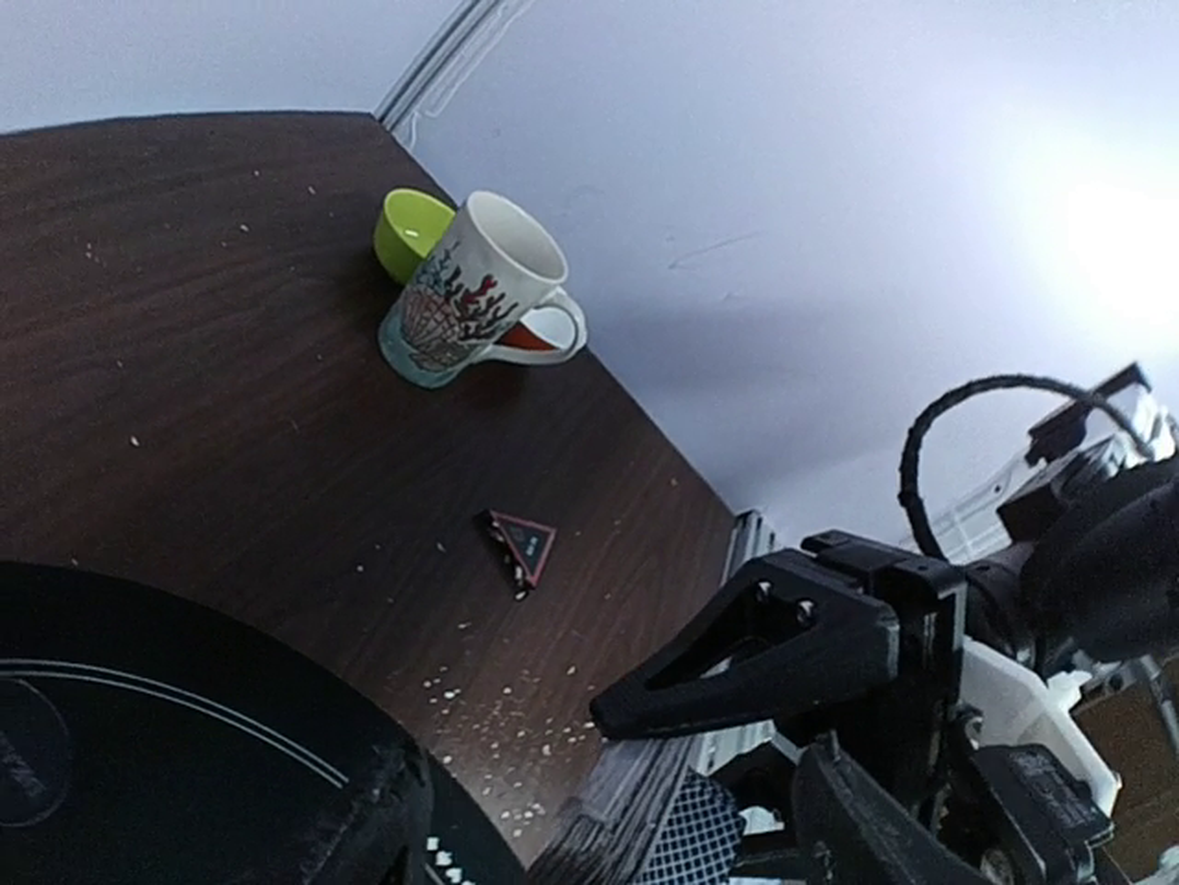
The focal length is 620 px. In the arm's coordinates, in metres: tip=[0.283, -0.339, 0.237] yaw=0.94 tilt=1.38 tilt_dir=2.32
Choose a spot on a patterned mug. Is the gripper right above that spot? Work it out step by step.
Patterned mug: at (498, 268)
Going straight down, the gripper lands at: (260, 868)
Error right in the image ≈ -0.018 m (measured parallel to the ground, though from here the point appears right of the landing spot)
Error up in the image ≈ 0.341 m
Image right, in the arm's axes = (cos(yaw), sin(yaw)) = (cos(0.94), sin(0.94)) = (0.590, 0.808)
Image up, in the arm's axes = (-sin(yaw), cos(yaw)) = (-0.808, 0.590)
Move = error right · image right + error up · image up = -0.018 · (0.590, 0.808) + 0.341 · (-0.808, 0.590) = (-0.286, 0.187) m
New position = tip + move = (0.283, -0.339) + (-0.286, 0.187) = (-0.003, -0.152) m
Length of the move = √((-0.286)² + 0.187²) = 0.342 m
Lined up (within 0.02 m)? 0.342 ≥ 0.02, so no
